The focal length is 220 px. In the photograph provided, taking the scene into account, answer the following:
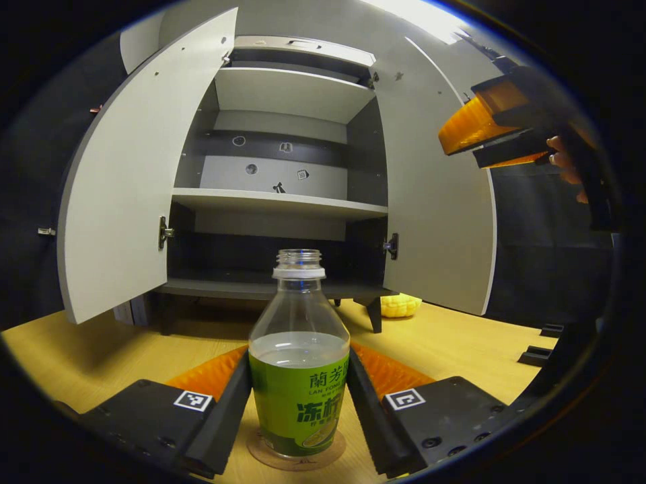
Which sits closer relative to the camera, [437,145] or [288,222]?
[437,145]

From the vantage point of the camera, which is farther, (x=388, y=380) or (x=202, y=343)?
(x=202, y=343)

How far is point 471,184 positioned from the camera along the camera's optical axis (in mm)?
270

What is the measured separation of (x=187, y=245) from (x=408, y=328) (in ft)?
2.235

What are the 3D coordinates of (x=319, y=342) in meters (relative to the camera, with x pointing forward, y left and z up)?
(0.103, 0.001, -0.061)

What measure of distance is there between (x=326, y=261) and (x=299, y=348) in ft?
1.944

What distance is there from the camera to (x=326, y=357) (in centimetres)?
9.8

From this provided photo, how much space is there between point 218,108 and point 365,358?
866 mm

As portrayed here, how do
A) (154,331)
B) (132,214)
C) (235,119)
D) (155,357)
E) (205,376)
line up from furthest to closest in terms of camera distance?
(235,119)
(154,331)
(155,357)
(132,214)
(205,376)

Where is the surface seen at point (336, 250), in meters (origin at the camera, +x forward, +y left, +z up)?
(0.697, -0.045, -0.031)

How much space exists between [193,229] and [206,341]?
0.357 metres

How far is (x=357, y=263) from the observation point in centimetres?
61.1

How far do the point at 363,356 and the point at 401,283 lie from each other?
1.129 ft

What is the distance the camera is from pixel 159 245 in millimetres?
301

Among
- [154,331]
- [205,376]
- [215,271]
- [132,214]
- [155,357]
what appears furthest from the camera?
[215,271]

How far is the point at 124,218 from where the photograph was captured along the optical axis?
0.184 metres

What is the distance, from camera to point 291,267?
0.390 feet

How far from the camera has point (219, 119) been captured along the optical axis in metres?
0.589

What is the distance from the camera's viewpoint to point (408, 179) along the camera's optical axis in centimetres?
41.9

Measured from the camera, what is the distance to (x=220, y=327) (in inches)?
18.25

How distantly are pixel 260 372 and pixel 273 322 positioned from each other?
1.39 inches

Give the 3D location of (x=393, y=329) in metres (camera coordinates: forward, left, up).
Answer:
(0.554, -0.212, -0.285)

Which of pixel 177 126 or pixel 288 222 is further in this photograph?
pixel 288 222
